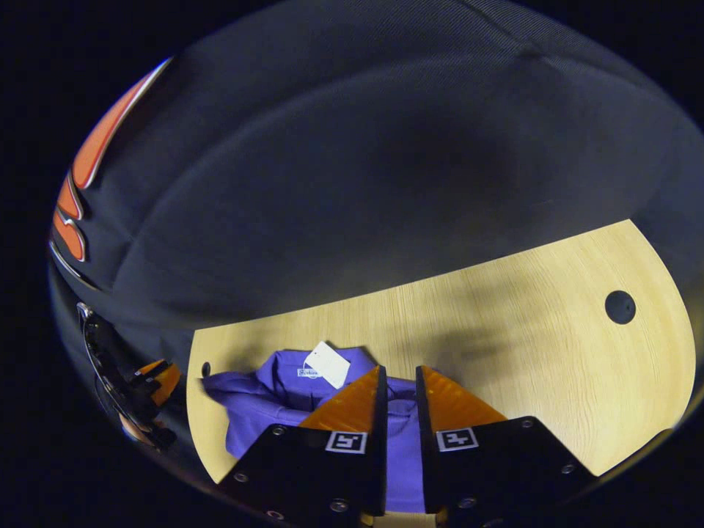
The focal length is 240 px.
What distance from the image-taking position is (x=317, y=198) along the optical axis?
0.528ft

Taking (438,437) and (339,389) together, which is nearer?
(438,437)

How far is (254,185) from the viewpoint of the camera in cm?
14.2

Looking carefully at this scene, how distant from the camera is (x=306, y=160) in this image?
129 millimetres

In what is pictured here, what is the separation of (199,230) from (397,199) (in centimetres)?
17.5

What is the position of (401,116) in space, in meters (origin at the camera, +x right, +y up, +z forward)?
(0.022, 0.090, 0.101)

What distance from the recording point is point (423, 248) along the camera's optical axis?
0.776 feet

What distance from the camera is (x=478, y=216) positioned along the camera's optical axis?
18.6cm

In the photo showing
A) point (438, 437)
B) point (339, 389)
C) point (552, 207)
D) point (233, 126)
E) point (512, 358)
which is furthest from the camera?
point (339, 389)

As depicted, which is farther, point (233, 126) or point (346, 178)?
point (346, 178)

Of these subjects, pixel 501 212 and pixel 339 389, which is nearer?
pixel 501 212

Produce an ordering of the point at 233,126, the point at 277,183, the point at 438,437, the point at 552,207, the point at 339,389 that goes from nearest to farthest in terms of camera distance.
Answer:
1. the point at 438,437
2. the point at 233,126
3. the point at 277,183
4. the point at 552,207
5. the point at 339,389

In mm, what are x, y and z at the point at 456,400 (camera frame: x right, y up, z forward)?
(46, -74, 85)

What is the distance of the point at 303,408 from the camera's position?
284mm

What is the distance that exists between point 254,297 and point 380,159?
29.1 centimetres

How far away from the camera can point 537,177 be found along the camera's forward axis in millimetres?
132

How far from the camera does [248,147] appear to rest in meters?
0.113

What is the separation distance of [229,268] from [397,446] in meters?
0.301

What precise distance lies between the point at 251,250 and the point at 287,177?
0.106 metres

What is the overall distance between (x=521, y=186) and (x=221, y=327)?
2.125 feet

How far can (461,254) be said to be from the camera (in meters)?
0.256

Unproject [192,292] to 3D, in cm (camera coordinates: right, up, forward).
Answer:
(-25.3, -4.6, 30.3)

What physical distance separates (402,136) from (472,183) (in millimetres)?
71
